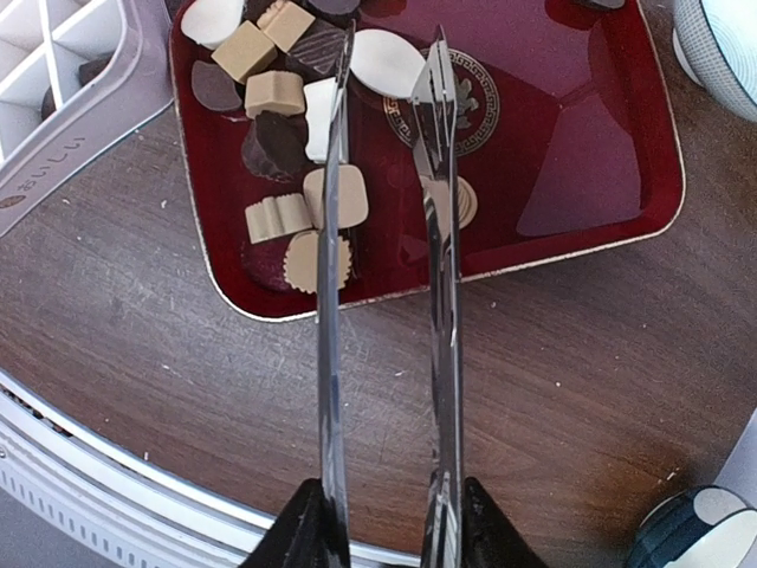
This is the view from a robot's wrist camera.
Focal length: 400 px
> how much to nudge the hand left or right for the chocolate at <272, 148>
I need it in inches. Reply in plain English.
The lateral offset of the chocolate at <272, 148> from the gripper fingertips is 1.9 inches left.
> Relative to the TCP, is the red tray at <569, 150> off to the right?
yes
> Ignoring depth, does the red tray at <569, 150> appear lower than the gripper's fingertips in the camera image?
No.
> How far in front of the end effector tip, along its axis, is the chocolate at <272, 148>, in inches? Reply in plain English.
To be level with the chocolate at <272, 148>, the gripper must still advance 3.9 inches.
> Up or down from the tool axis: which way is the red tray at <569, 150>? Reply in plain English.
In the gripper's own frame, the vertical direction toward the red tray at <569, 150> is up.
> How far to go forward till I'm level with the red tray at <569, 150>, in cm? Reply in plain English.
The approach-axis offset between the TCP and the red tray at <569, 150> is 12.9 centimetres.
